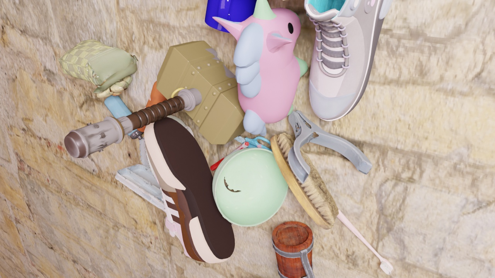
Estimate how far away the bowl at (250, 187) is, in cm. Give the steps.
Opposite edges: (251, 147), (251, 226)
Physical size across the view: about 15.0 cm
Size in pixels = 226 - 147 = 79 px
Focal length: about 350 px
Depth = focal length * physical size / size in pixels = 350 * 15.0 / 79 = 66.5 cm
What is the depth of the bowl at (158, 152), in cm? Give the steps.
Opposite edges: (174, 117), (174, 187)
Physical size across the view: about 15.1 cm
Size in pixels = 187 - 117 = 70 px
Depth = focal length * physical size / size in pixels = 350 * 15.1 / 70 = 75.5 cm
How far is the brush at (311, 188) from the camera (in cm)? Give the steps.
Opposite edges: (276, 134), (331, 227)
Physical size across the view: about 19.5 cm
Size in pixels = sqrt((331 - 276)^2 + (227 - 134)^2) = 108 px
Depth = focal length * physical size / size in pixels = 350 * 19.5 / 108 = 63.2 cm
